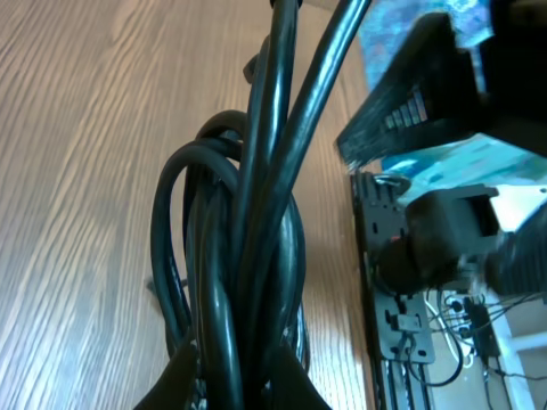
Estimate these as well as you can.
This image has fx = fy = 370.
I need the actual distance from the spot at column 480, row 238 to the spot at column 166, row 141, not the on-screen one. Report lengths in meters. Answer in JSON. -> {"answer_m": 0.356}
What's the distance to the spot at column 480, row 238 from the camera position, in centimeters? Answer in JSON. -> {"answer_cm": 32.7}
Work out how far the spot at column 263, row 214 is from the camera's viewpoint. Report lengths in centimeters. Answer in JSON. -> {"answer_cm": 7.0}
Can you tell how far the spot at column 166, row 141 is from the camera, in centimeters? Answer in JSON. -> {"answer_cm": 46.3}
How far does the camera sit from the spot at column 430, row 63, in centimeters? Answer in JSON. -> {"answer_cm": 18.3}
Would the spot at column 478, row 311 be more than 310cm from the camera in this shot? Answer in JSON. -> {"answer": false}
